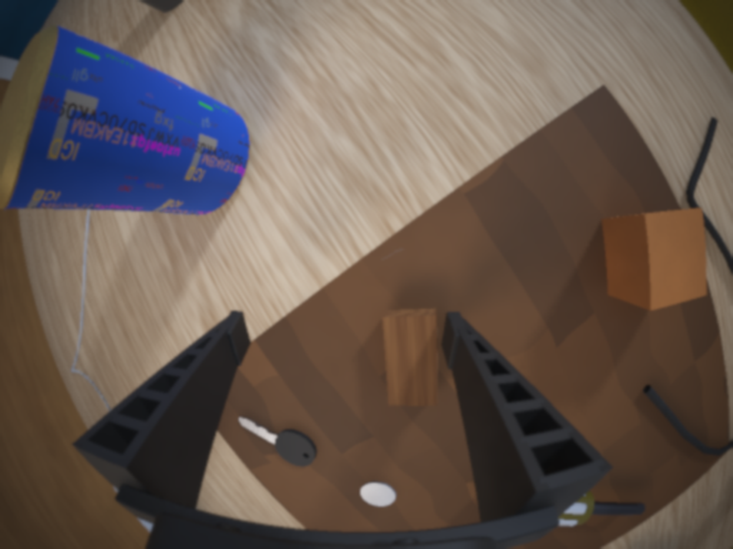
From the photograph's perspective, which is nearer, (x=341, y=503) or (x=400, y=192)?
(x=400, y=192)

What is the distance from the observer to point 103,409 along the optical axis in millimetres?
229

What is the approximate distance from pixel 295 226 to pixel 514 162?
0.109m

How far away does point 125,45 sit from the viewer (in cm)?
17.6

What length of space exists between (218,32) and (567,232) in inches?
9.64

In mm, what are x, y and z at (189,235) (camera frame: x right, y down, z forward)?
(-108, -24, 169)

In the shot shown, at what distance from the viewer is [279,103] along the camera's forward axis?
0.147 m

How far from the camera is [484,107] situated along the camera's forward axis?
12.4 cm

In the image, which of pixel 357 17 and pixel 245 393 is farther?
pixel 245 393

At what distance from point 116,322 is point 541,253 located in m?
0.301

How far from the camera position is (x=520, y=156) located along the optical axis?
123 mm

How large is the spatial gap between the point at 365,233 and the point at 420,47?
10.1 cm

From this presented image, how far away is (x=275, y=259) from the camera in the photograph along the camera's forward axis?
0.512 ft

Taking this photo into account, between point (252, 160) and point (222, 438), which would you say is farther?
point (222, 438)

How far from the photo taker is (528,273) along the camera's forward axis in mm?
128

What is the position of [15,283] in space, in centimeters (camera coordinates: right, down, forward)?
(-58.3, 1.5, 27.7)

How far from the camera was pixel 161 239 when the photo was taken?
0.176m

